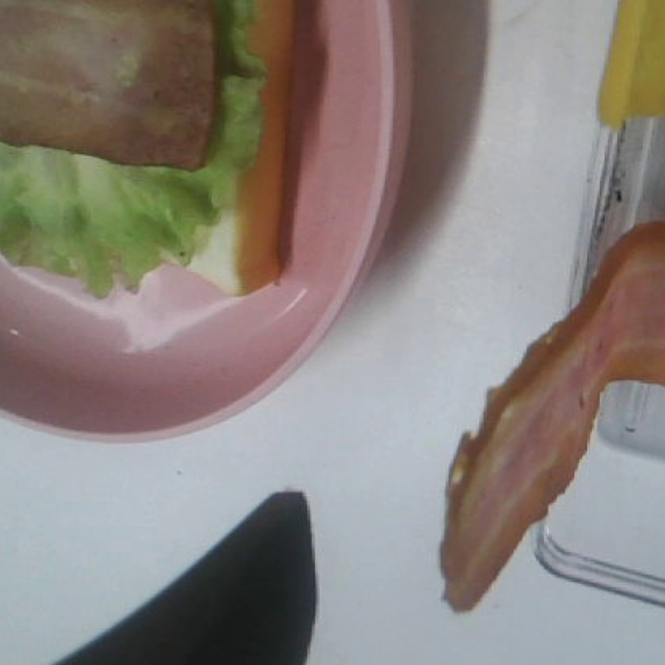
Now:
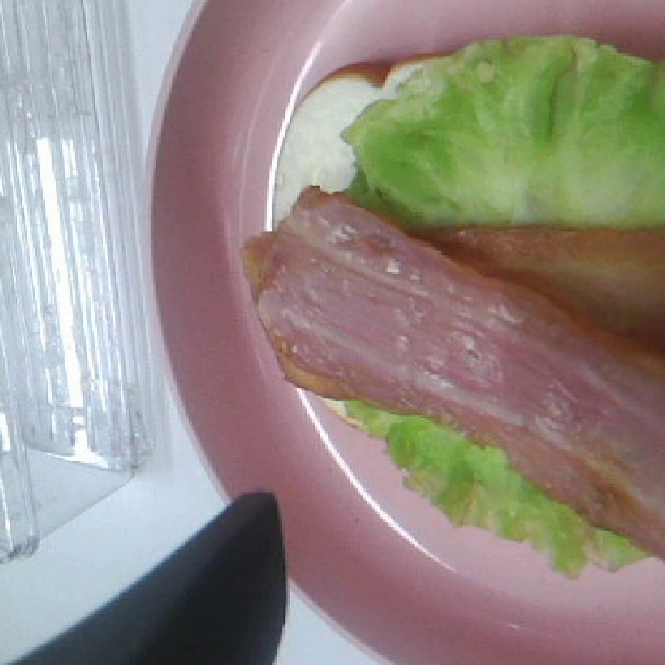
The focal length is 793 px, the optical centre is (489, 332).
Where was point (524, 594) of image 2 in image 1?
[102, 339]
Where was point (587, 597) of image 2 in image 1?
[154, 338]
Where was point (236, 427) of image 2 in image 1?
out of view
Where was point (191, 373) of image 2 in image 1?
out of view
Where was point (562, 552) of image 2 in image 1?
[94, 278]
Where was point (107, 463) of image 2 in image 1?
out of view
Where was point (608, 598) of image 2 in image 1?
[170, 338]
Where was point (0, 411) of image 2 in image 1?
out of view
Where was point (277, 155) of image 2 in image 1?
out of view
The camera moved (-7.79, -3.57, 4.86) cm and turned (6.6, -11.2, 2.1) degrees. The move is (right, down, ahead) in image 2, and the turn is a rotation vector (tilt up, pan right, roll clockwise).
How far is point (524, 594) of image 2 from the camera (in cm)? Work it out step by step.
In image 1: (102, 339)
Lens distortion: small
Corrected for the turn = (102, 339) rotated by (-6.6, 11.2, -2.1) degrees = (279, 438)
Disparity in x = 279 - 524 = -245 px
Pixels from centre = 279 - 489 = -210 px
Depth = (focal length × move right - pixels from centre × move ahead) / disparity = (793 × (-7.79) - (-210) × 4.86) / (-245) = (-6177.47 - (-1020.6)) / (-245) = -5156.87 / (-245) = 21.0 cm
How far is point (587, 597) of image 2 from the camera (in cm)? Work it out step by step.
In image 1: (154, 338)
Lens distortion: small
Corrected for the turn = (154, 338) rotated by (-6.6, 11.2, -2.1) degrees = (325, 436)
Disparity in x = 325 - 587 = -262 px
Pixels from centre = 325 - 489 = -164 px
Depth = (focal length × move right - pixels from centre × move ahead) / disparity = (793 × (-7.79) - (-164) × 4.86) / (-262) = (-6177.47 - (-797.04)) / (-262) = -5380.43 / (-262) = 20.5 cm
